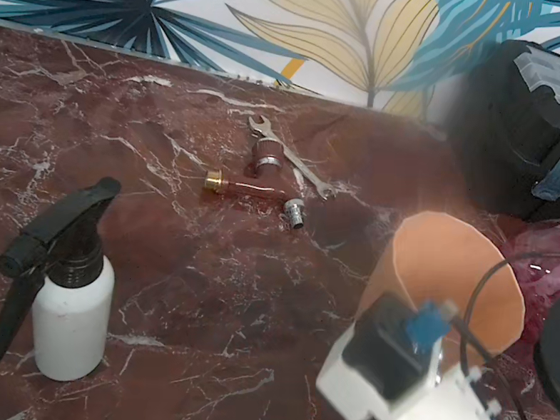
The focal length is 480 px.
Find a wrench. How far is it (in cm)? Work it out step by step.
Location: (261, 127)
Endpoints: (251, 117), (331, 197)
Size in pixels = √((331 - 251)² + (197 - 117)²) = 113 px
Physical size ≈ 14.8 cm
Distance = focal length · physical size / size in pixels = 480 · 14.8 / 113 = 62.9 cm
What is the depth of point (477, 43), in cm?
76.8
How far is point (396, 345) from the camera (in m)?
0.203
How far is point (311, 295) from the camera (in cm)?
50.5
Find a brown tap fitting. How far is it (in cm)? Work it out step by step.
Location: (271, 183)
Endpoints: (255, 197), (280, 143)
Size in pixels = √((280 - 255)² + (197 - 143)²) = 60 px
Physical size ≈ 6.9 cm
Distance = focal length · physical size / size in pixels = 480 · 6.9 / 60 = 55.2 cm
